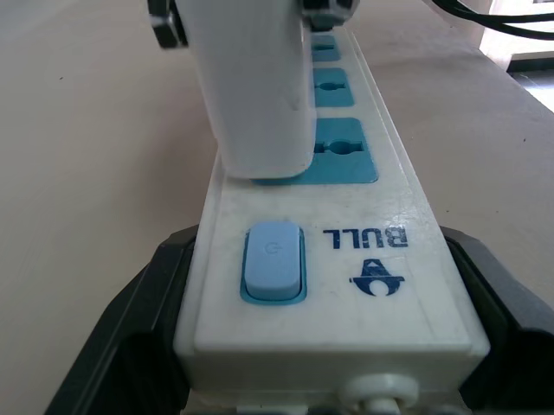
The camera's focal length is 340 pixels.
Quick one: depth of pixel (x=410, y=87)? I need it in mm. Leave out the unit.
Answer: 190
Quick one: depth of pixel (x=384, y=372)? I need it in mm. Leave out the unit.
Answer: 60
Quick one: depth of pixel (x=200, y=391)? I need it in mm. Leave out the unit.
Answer: 67
Quick one: depth of pixel (x=129, y=207)? I need it in mm. Leave out the unit.
Answer: 135
Quick one: depth of pixel (x=320, y=193)? I need it in mm. Leave out the unit.
Answer: 82
Quick one: depth of pixel (x=232, y=287)? I need it in mm. Leave out the unit.
Answer: 65
What distance is there between pixel (x=232, y=287) and pixel (x=320, y=193)? I need it in mm. Leave out the unit.
Answer: 32
